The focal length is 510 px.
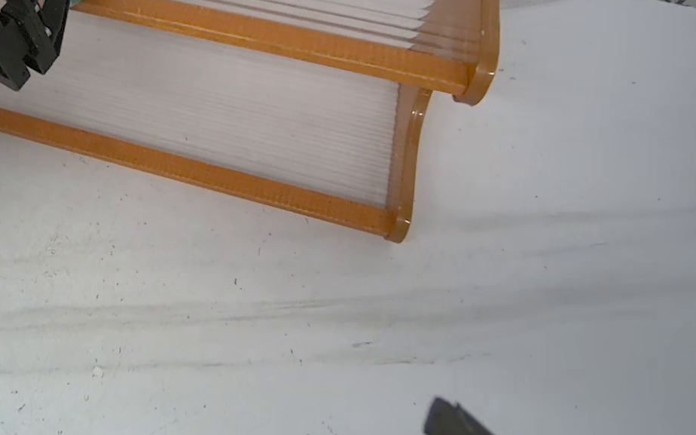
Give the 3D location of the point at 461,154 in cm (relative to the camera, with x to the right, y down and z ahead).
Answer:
(9.5, -5.6, 51.7)

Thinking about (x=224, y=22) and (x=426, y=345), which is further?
(x=426, y=345)

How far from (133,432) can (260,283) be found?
14.3 centimetres

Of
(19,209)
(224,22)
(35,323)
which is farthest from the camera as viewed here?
(19,209)

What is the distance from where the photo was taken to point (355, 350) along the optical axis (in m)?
0.430

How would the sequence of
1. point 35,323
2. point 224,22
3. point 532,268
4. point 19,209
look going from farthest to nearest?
point 532,268, point 19,209, point 35,323, point 224,22

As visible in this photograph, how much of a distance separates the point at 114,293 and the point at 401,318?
0.762 feet

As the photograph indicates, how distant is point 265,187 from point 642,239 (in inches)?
12.27

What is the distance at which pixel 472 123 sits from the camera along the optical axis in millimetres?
533

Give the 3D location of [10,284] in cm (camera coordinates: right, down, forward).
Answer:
(-27.7, 5.8, 37.2)

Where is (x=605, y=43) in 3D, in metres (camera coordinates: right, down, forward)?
(0.244, -0.168, 0.601)

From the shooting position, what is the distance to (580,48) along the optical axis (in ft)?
1.944

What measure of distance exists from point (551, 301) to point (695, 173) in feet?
0.611

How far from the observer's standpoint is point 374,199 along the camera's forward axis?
0.480 metres

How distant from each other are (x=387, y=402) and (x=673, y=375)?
21.0cm

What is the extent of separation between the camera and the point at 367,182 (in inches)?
19.08

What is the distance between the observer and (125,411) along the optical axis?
36.8cm

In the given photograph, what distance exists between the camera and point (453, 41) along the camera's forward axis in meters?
0.359

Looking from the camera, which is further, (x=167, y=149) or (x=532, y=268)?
(x=532, y=268)

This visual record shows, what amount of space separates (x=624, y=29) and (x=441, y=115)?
0.221 metres

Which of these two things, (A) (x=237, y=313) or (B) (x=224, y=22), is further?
(A) (x=237, y=313)

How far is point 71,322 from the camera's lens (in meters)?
0.377

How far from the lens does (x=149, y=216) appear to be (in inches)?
16.66
